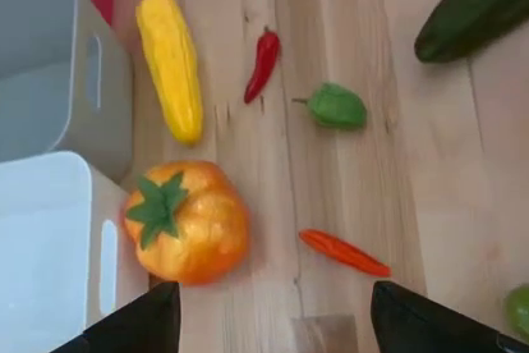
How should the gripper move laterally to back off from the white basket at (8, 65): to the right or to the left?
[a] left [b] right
b
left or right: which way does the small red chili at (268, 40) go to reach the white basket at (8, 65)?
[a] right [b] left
b
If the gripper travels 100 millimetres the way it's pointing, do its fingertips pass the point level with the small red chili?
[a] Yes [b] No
b
